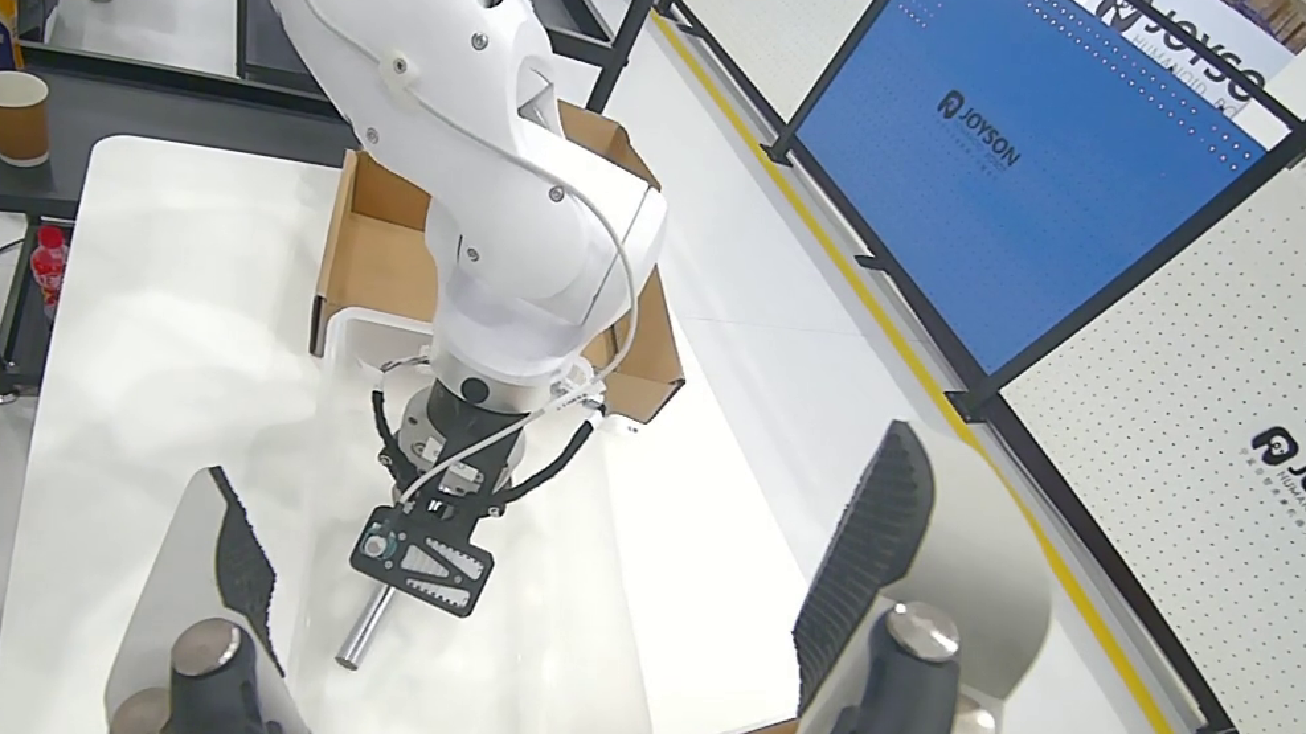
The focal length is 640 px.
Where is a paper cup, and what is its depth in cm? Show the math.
Position in the image: (17, 99)
Endpoints: (10, 70), (13, 164)
Size in pixels = √((13 − 10)² + (164 − 70)²) = 94 px
Physical size ≈ 10.4 cm
Distance from the camera = focal length × physical size / size in pixels = 640 × 10.4 / 94 = 70.8 cm
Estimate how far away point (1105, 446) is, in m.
1.647
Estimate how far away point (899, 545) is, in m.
0.082
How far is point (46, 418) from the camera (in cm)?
38.9
